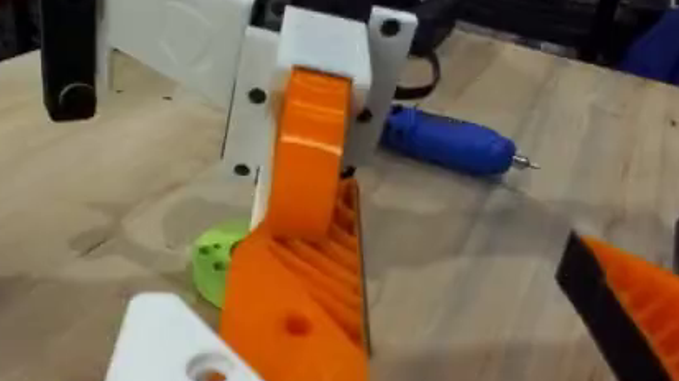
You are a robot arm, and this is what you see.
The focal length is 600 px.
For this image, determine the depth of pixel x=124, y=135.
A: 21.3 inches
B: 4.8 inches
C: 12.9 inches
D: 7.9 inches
A
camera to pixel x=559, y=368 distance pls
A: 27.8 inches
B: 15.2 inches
B
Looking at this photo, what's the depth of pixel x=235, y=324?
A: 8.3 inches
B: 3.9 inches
B
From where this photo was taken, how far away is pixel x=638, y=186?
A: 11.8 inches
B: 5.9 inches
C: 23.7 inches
C
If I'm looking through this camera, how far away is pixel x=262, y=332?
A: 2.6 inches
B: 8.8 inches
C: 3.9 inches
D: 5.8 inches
C
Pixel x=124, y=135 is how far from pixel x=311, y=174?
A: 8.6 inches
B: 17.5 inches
B
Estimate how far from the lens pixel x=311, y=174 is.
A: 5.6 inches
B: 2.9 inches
A
